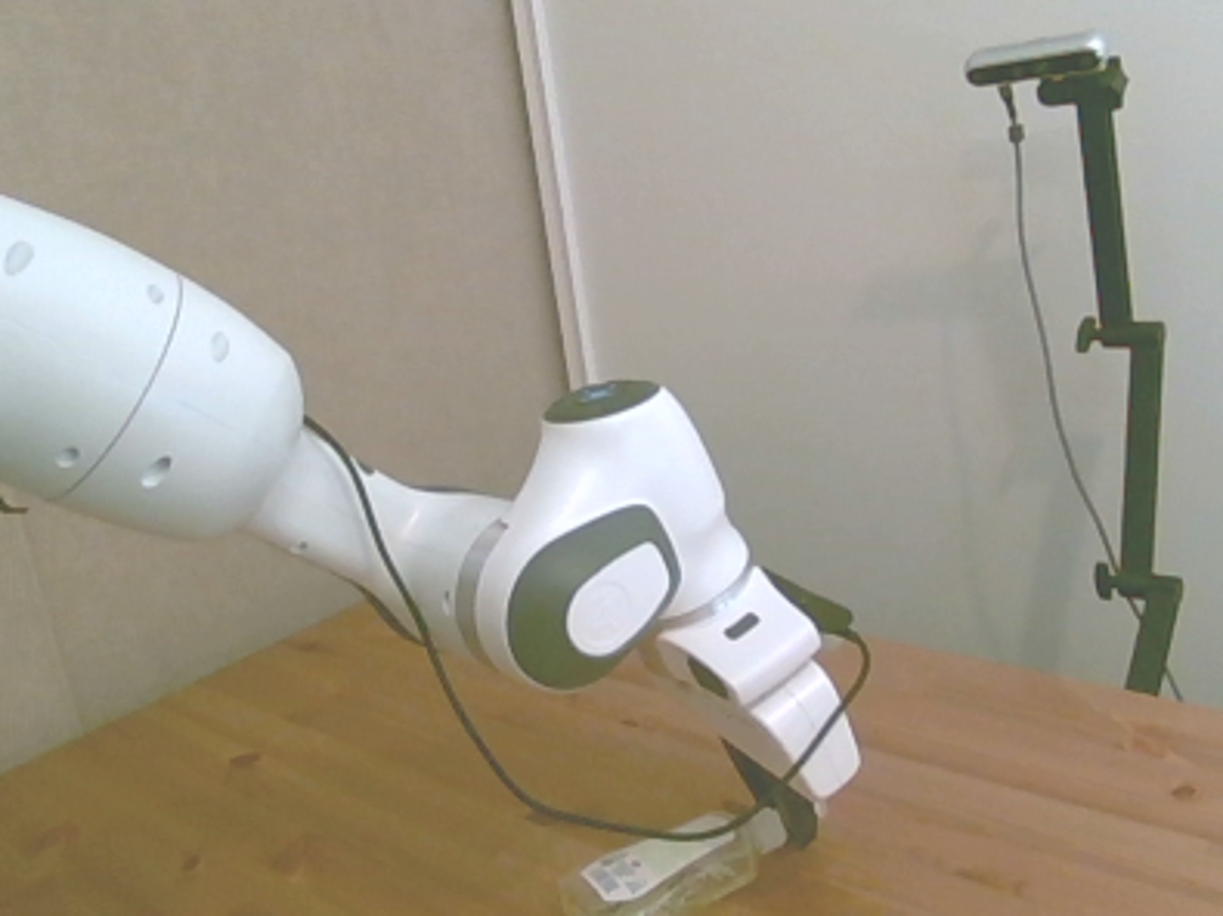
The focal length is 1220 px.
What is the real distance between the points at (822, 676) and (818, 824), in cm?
16.5
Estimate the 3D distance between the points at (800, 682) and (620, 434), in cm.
17.5
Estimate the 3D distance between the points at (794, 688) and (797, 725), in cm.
2.0
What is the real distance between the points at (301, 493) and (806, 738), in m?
0.306
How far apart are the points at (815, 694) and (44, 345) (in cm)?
43.4
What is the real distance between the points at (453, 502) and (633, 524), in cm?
12.5
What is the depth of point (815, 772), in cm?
68.7
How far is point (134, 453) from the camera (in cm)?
47.9
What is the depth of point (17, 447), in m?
0.466
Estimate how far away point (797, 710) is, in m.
0.682
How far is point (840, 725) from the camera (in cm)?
69.2
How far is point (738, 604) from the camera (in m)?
0.710
